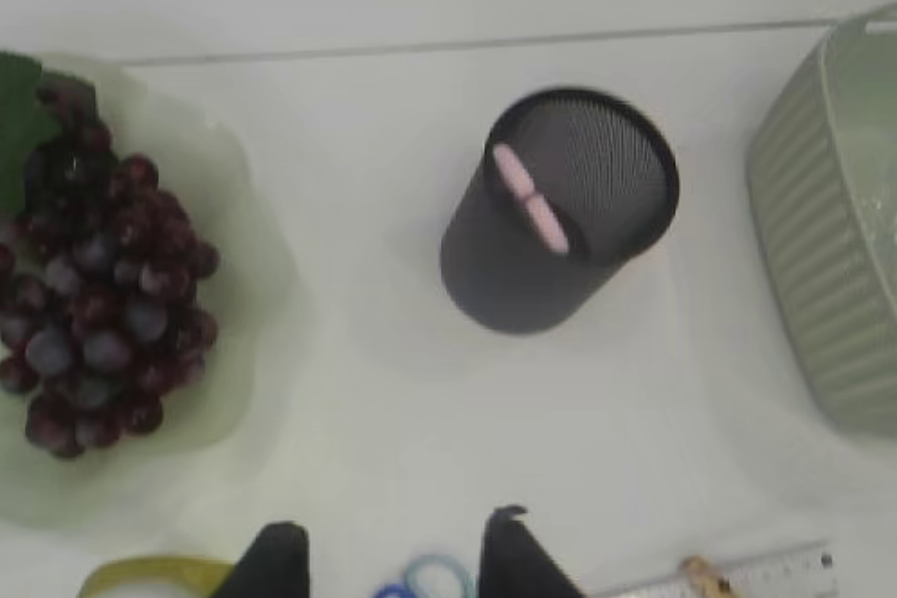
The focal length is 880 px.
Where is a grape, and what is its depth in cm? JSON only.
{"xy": [47, 350], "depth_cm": 34.5}
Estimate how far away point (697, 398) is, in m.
0.45
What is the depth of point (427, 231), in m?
0.46
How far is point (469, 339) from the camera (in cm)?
44.6
